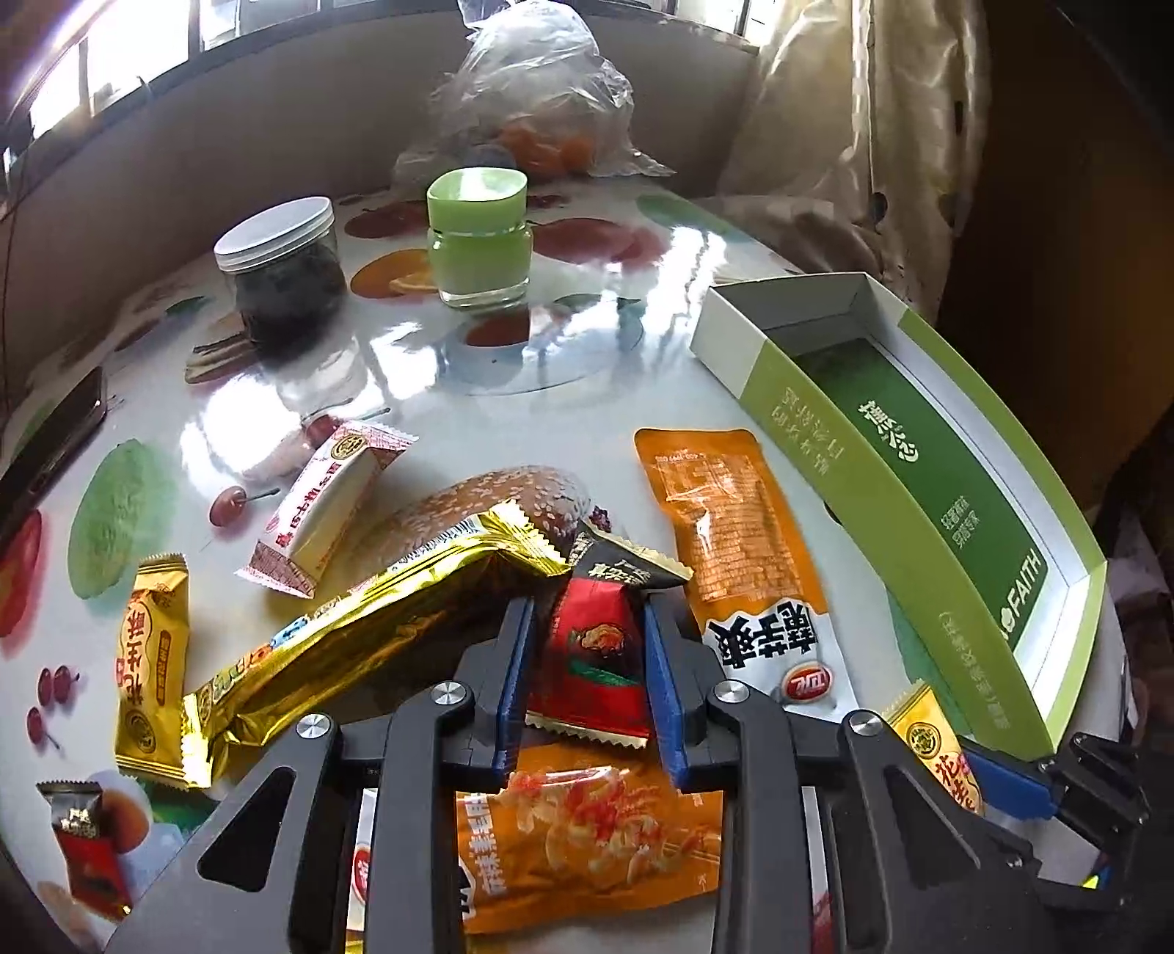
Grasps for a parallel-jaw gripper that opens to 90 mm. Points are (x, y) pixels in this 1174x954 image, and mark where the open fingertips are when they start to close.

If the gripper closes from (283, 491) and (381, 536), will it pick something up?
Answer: Yes

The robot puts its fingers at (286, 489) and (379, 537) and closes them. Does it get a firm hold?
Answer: Yes

